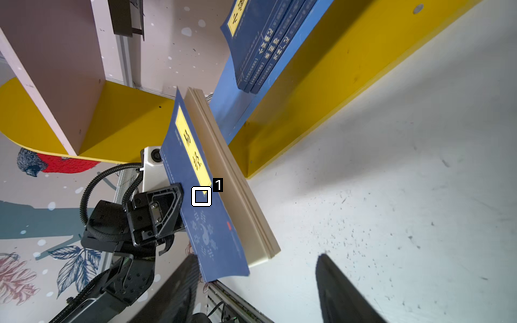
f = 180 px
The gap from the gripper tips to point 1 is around 0.125 metres.
